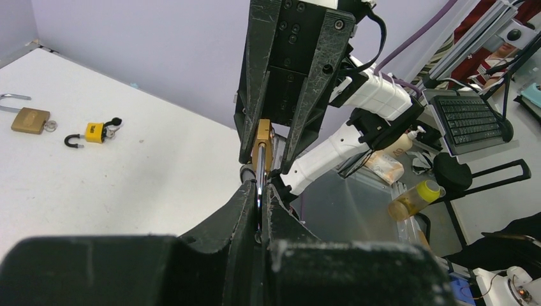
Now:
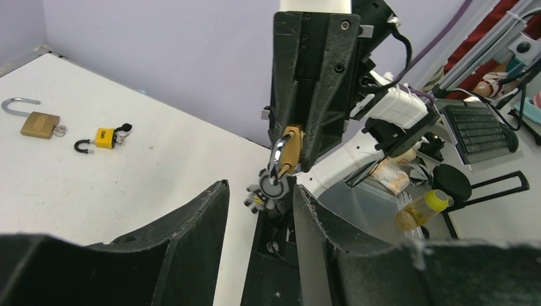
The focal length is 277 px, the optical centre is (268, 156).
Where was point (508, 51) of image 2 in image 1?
[498, 39]
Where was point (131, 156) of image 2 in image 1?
[121, 150]
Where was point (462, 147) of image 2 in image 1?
[450, 138]
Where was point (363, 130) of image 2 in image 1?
[348, 122]
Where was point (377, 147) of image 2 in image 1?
[360, 140]
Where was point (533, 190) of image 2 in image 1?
[534, 179]
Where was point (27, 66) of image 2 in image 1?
[17, 62]
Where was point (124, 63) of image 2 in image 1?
[115, 56]
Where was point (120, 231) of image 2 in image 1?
[108, 224]
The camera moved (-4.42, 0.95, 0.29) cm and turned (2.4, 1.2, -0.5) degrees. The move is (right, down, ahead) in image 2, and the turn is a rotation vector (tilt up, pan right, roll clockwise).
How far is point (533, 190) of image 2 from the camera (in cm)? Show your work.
Same point in image 1: (534, 179)
Lens distortion: small
Without the rotation = (534, 179) rotated by (-2.4, -1.2, 0.5) degrees = (524, 192)
Disparity in x = 524 - 533 = -9 px, too small to triangulate
Estimated depth ≈ 193.7 cm
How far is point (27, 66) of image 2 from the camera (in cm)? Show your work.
Same point in image 1: (17, 62)
Lens distortion: small
Without the rotation = (17, 62) rotated by (-2.4, -1.2, 0.5) degrees = (11, 71)
Disparity in x = 11 - 27 = -16 px
Pixels from centre = 11 - 268 = -257 px
Depth = (focal length · move right - pixels from centre · move ahead) / disparity = (277 · (-4.42) - (-257) · 0.29) / (-16) = (-1224.34 - (-74.53)) / (-16) = -1149.81 / (-16) = 71.9 cm
